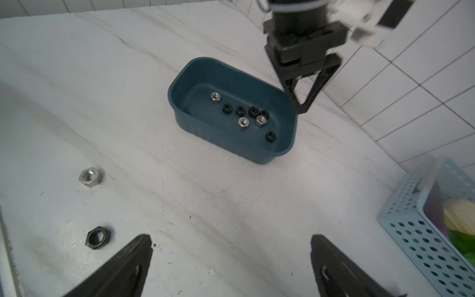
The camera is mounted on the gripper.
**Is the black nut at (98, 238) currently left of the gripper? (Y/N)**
Y.

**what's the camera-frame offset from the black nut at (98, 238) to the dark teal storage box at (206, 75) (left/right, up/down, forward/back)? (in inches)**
4.9 right, 10.8 up and 6.5 forward

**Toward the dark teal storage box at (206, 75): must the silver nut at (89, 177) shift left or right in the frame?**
right

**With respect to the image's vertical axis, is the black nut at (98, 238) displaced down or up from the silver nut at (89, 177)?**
down

